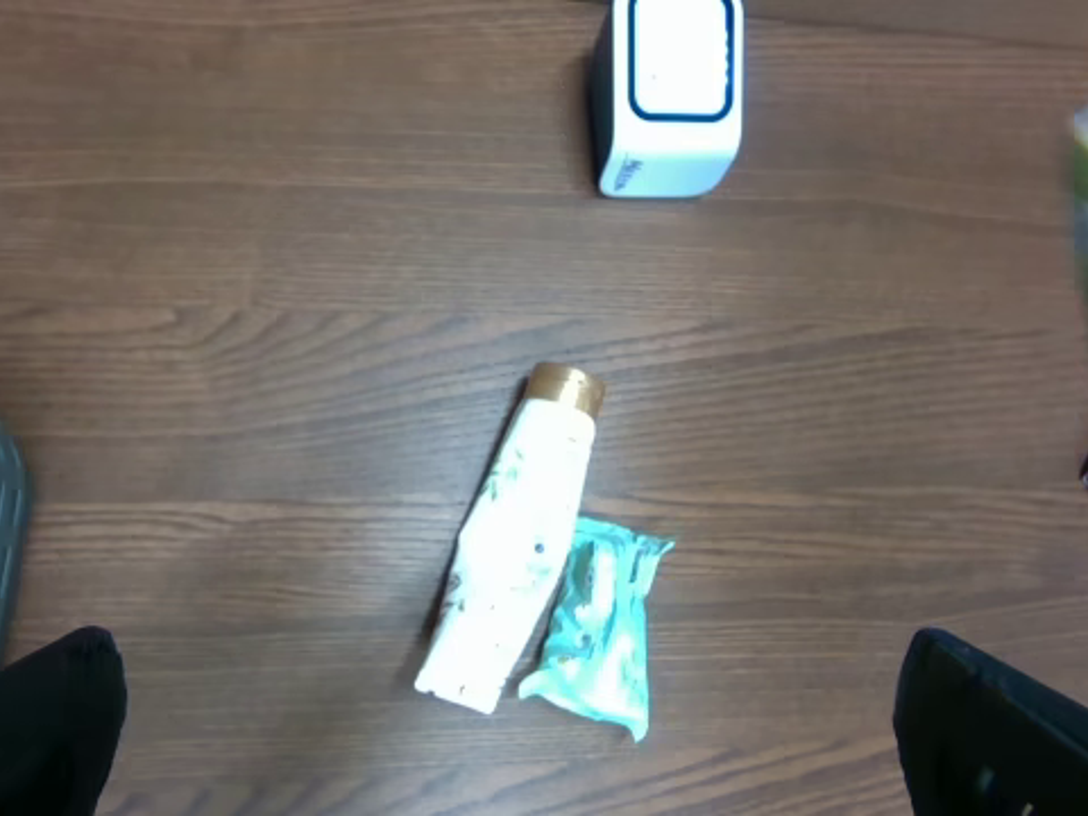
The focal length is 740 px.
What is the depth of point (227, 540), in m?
0.444
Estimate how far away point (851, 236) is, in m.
0.554
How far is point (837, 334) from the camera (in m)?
0.536
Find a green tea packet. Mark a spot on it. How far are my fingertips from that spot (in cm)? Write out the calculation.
Where the fingertips would meet: at (491, 670), depth ≈ 9.5 cm
Green tea packet: at (588, 678), depth ≈ 42.5 cm
Ahead = object depth - fingertip depth = 42.5 - 9.5 = 33.0 cm
Right of the fingertips ≈ 5.2 cm
Down from the fingertips ≈ 12.2 cm
Distance = √(ahead² + right² + down²) = √(33.0² + 5.2² + 12.2²) = 35.6 cm
